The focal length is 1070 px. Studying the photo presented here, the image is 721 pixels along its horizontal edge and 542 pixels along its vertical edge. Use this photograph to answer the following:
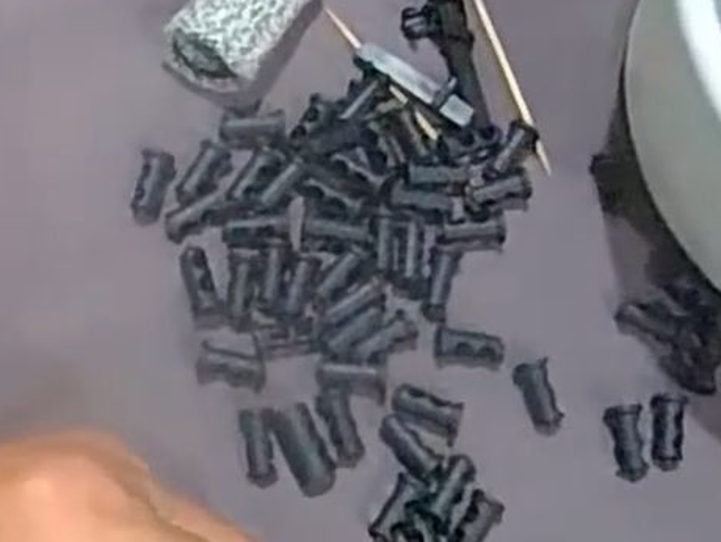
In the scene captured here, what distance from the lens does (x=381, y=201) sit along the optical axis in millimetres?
268

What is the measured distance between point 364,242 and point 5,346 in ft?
0.297

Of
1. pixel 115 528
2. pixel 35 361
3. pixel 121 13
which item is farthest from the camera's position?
pixel 121 13

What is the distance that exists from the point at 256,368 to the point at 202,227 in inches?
1.48

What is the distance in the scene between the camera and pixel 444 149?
273mm

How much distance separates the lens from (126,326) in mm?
257

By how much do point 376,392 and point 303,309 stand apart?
27 mm

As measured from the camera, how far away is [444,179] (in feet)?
0.892

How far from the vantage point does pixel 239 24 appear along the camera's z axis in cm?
26.6

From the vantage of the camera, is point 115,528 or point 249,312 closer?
point 115,528

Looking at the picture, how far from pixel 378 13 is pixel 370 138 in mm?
39

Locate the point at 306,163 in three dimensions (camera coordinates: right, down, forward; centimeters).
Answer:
(-1.4, -2.7, 26.8)

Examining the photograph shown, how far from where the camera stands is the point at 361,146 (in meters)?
0.271

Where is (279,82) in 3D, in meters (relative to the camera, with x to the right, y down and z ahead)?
(-0.021, -0.050, 0.278)

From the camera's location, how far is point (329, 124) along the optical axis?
0.890ft

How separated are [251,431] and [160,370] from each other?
2.7cm

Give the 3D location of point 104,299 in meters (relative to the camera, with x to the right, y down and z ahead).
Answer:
(-0.063, 0.007, 0.259)

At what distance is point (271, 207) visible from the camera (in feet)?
0.869

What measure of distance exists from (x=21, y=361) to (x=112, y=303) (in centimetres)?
2.5

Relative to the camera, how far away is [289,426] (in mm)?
251

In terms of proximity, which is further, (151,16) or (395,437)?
(151,16)

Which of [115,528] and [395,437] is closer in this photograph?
[115,528]

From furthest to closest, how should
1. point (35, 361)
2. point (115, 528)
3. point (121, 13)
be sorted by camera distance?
point (121, 13) > point (35, 361) > point (115, 528)
